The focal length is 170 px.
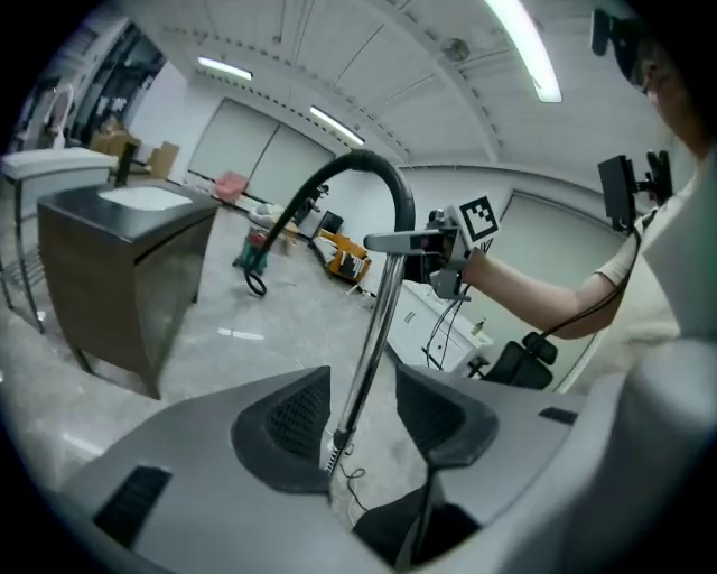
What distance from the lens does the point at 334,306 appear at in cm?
215.5

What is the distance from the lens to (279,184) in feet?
12.765

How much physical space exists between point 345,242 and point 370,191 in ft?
5.549

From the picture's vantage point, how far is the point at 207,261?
138.7cm

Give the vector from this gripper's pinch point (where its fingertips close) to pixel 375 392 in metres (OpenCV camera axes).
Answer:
(0.100, 0.783, 1.102)

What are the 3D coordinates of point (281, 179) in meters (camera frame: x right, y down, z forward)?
(-2.155, -2.884, 3.859)

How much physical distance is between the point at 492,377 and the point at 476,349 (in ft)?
0.980

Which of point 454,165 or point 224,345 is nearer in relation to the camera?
point 224,345

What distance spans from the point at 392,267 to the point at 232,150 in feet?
17.778

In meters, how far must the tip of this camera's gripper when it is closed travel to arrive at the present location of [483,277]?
0.224

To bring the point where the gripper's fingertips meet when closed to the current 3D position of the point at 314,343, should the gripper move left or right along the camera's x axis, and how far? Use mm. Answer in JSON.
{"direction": "left", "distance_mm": 410}

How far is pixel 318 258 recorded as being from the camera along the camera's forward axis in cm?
372.1

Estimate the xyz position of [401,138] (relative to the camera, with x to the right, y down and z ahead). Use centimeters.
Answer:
(72.2, -272.9, 247.5)

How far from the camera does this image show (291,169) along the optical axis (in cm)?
383.3

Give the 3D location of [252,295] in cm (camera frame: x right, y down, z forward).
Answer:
(-102.3, 7.6, 142.5)

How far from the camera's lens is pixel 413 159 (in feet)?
9.362

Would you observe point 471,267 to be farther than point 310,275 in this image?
No

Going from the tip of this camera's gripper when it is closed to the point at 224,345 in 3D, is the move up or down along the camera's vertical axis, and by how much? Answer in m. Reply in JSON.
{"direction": "down", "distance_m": 0.309}

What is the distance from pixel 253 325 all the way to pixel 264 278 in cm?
81.9

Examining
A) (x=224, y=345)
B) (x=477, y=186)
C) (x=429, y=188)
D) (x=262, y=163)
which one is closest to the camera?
(x=224, y=345)

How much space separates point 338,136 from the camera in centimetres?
351.6

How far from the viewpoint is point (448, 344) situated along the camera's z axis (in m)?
1.254

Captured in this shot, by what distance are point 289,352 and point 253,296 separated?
68.4 centimetres

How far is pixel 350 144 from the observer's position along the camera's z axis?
3.690 meters

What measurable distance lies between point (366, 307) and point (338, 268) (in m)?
0.818

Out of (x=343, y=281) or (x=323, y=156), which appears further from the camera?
(x=323, y=156)

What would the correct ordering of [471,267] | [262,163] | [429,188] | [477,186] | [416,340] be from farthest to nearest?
[262,163] > [429,188] > [477,186] > [416,340] > [471,267]
